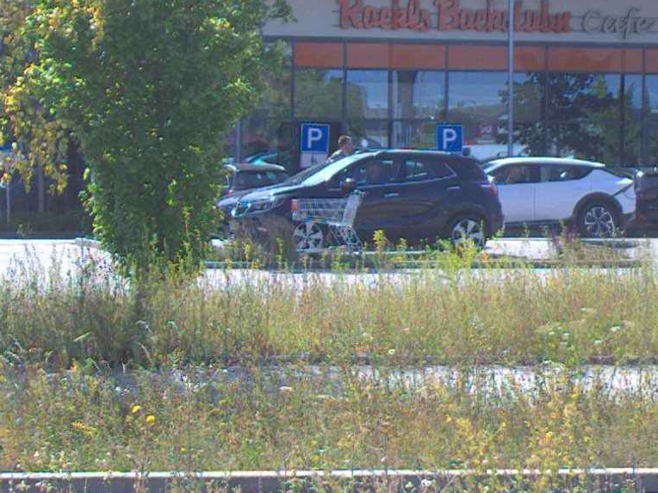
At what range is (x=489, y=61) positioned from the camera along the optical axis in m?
70.8

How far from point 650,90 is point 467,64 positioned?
774 centimetres

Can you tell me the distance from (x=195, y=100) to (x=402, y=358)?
440 inches

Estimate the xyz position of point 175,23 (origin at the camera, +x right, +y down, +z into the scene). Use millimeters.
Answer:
(-1363, -1968, 26201)

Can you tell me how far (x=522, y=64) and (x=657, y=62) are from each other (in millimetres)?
3562

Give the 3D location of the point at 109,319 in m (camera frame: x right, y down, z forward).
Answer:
(-1.41, 0.47, 18.96)

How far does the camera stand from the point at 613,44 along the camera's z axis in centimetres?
7173

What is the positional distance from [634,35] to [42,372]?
57040mm

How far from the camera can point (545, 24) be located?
71005 mm

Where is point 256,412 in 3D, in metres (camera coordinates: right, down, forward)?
(-0.37, 0.83, 14.91)

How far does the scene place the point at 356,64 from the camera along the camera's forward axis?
2749 inches

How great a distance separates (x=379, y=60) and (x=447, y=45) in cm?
171

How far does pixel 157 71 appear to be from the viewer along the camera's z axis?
26.5m

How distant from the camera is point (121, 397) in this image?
15.3 m

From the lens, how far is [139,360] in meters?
15.6

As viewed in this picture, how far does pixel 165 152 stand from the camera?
88.7 ft

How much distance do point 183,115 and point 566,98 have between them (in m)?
50.7

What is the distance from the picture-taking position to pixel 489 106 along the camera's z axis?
6425 centimetres
